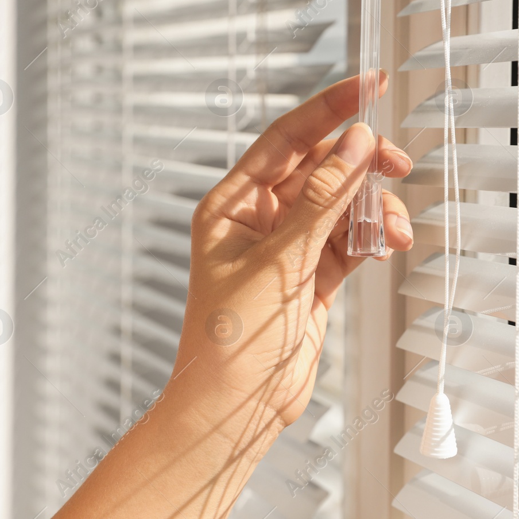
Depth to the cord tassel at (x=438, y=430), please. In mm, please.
363 millimeters
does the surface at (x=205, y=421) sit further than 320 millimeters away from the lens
yes
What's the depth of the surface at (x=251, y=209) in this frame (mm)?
494 millimeters
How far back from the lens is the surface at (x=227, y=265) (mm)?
459 millimeters
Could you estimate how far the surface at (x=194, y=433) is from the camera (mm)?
474 millimeters
